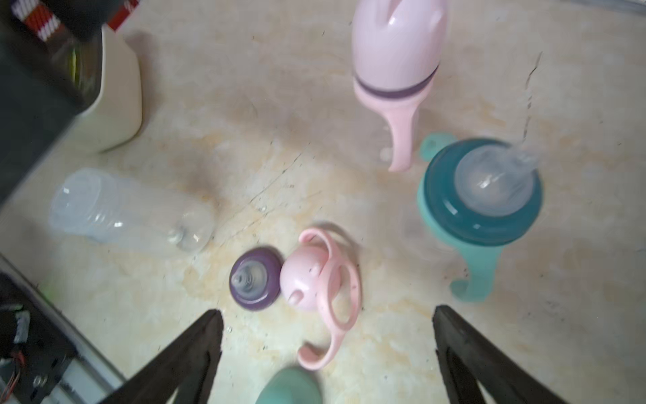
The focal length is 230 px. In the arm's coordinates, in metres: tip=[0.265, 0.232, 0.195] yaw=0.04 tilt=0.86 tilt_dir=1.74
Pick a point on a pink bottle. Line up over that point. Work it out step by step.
Pink bottle: at (310, 272)
Going straight down, the gripper lands at: (348, 309)
Gap right in the picture ≈ -0.035 m
Gap up in the picture ≈ 0.033 m
Picture right, in the arm's axes = (cos(yaw), sin(yaw)) = (cos(0.04), sin(0.04)) = (0.999, 0.040)
Picture up, in the arm's axes = (-sin(yaw), cos(yaw)) = (-0.040, 0.999)
Move = gap right * picture right + gap up * picture up = -0.035 * (0.999, 0.040) + 0.033 * (-0.040, 0.999) = (-0.036, 0.032) m
Target = tip + move = (0.265, 0.232) + (-0.036, 0.032) = (0.229, 0.264) m
Distance to move = sqrt((-0.036)^2 + 0.032^2) = 0.048 m
Lined up to begin with (within 0.02 m)? 0.048 >= 0.02, so no
